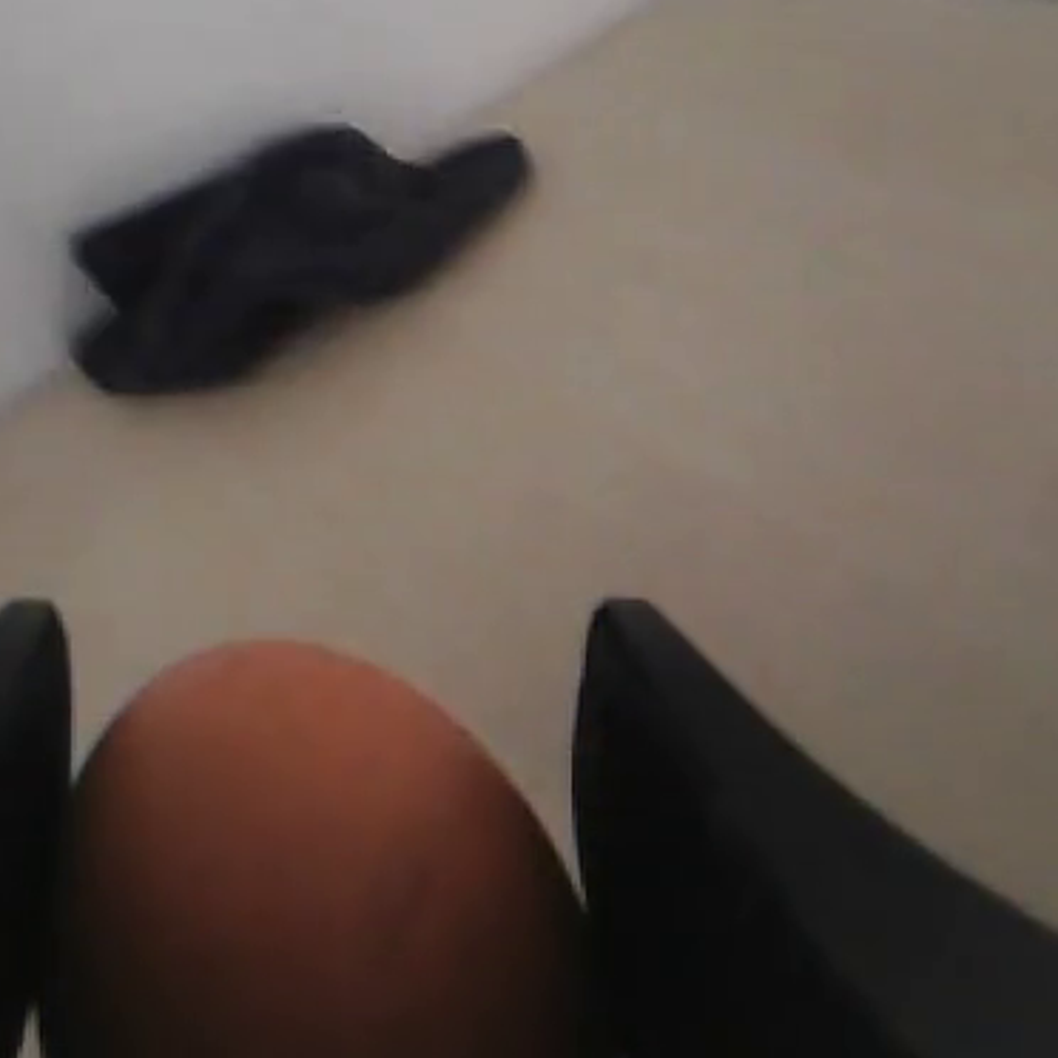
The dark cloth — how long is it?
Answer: It comes to about 222 millimeters.
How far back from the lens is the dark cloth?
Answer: It's roughly 579 millimeters from the lens.
